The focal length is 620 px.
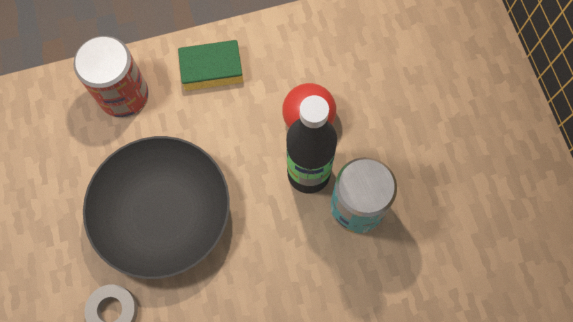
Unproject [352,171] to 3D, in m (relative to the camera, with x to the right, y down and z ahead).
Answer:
(0.079, 0.013, 0.744)

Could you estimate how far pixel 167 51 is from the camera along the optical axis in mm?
919

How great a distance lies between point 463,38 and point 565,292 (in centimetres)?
38.4

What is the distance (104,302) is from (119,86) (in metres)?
0.28

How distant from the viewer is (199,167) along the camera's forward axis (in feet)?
2.76

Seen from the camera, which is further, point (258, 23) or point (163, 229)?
point (258, 23)

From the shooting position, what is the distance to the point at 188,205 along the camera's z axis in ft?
2.77

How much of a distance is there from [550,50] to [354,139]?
291 mm

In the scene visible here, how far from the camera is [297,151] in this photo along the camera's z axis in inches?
27.95

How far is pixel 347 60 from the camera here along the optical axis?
911 mm

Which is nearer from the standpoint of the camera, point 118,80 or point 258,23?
point 118,80

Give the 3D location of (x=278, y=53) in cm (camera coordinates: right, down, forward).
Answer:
(-1.2, -15.9, 91.6)

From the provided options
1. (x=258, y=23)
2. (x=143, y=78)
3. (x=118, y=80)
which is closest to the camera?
(x=118, y=80)

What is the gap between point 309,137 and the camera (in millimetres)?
677

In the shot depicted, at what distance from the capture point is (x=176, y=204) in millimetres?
843

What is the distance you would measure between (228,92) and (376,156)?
0.760 ft

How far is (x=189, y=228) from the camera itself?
83.3cm

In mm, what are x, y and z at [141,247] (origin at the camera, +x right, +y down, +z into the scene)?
(-193, 115, 824)

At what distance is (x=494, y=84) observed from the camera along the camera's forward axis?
0.90 meters

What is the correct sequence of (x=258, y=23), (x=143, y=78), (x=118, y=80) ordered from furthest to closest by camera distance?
(x=258, y=23) → (x=143, y=78) → (x=118, y=80)

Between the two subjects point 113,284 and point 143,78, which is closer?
point 113,284

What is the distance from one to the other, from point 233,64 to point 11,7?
117.0 cm

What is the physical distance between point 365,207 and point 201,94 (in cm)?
31.2
